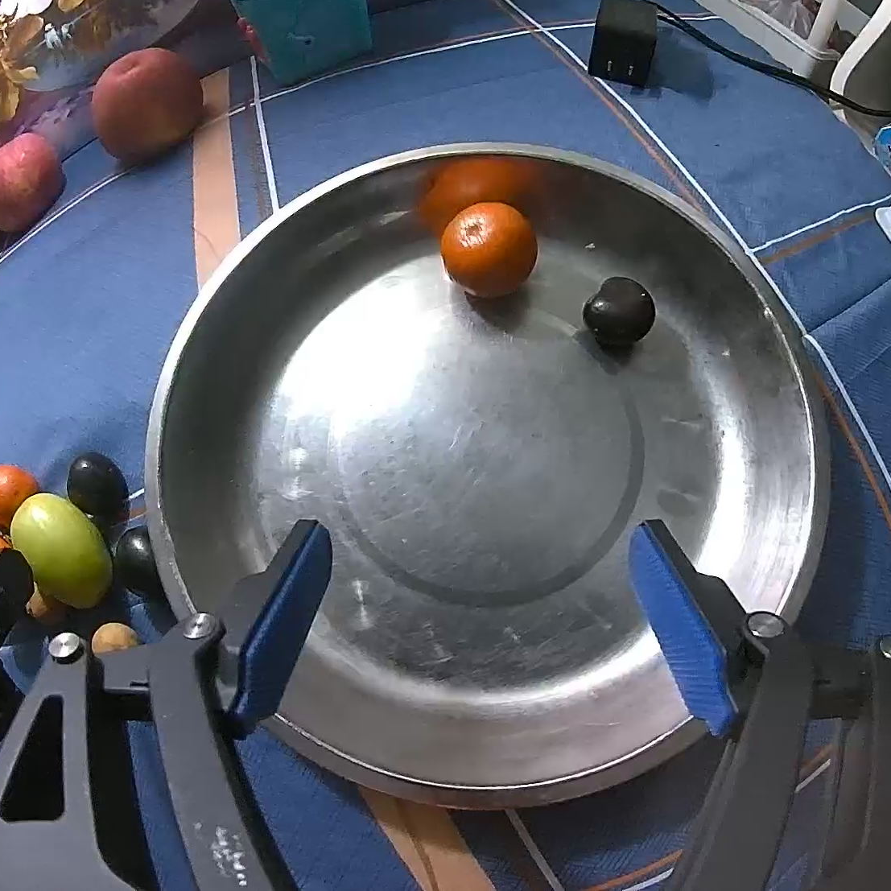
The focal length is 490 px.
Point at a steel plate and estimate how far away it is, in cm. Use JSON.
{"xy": [173, 360], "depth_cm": 15.6}
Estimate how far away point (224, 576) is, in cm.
14.4
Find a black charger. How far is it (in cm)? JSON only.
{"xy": [624, 51], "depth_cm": 23.1}
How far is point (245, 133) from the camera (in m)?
0.243
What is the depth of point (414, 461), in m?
0.176
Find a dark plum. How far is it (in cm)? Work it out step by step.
Location: (618, 312)
Edge pixels: (597, 292), (643, 338)
Apparent size = sqrt((643 - 597)^2 + (338 - 292)^2) = 65 px
Actual size ≈ 2.4 cm
Distance = focal length * actual size / apparent size = 490 * 2.4 / 65 = 18.1 cm
